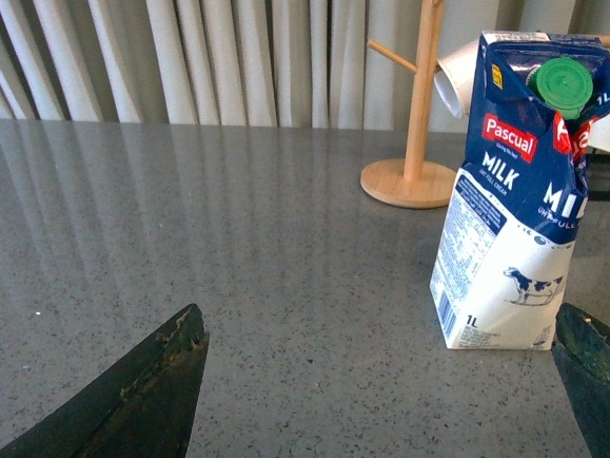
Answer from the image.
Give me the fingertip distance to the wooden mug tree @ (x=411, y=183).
0.425 meters in a straight line.

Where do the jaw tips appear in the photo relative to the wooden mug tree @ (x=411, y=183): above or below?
The jaw tips appear below the wooden mug tree @ (x=411, y=183) in the photo.

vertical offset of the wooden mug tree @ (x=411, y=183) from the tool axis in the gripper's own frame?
It's 0.147 meters down in the gripper's frame.

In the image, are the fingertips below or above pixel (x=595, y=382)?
In the image, the fingertips are above pixel (x=595, y=382).

